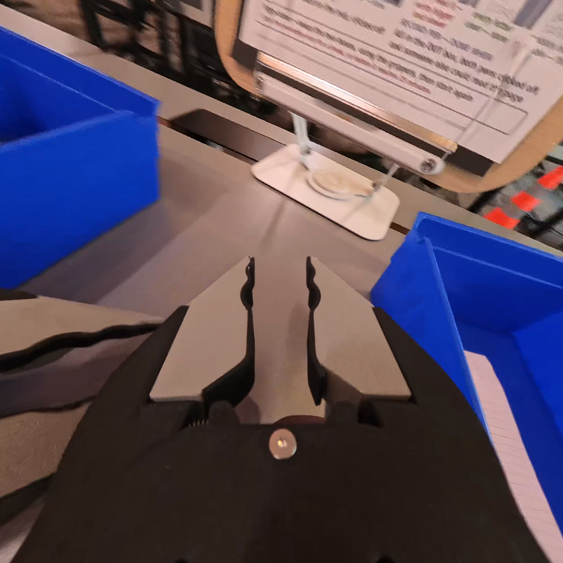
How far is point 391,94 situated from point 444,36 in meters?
0.047

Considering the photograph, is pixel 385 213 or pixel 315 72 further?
pixel 385 213

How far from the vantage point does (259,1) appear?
225 millimetres

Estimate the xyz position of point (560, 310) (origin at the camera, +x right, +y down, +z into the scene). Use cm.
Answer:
(29.1, 3.0, 24.7)

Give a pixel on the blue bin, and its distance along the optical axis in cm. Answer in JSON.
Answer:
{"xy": [442, 304], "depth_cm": 14.4}

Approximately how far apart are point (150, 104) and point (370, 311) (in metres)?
0.259

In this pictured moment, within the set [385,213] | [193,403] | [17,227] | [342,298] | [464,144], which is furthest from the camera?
[385,213]

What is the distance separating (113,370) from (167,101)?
1.626ft

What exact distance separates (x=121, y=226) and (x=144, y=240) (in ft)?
0.100

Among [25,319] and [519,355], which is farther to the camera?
[519,355]

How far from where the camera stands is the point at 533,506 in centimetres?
17.9

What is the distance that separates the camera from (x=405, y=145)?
0.737 feet

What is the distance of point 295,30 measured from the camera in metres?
0.224

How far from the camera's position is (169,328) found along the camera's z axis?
83 millimetres

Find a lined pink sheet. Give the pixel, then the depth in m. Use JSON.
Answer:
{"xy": [505, 442], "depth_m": 0.204}

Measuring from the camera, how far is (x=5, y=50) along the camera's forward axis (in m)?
0.244

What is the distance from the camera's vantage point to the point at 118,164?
209 mm

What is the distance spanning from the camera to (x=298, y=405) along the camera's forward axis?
186 millimetres

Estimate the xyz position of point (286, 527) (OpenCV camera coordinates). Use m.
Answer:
(0.001, 0.041, 0.039)
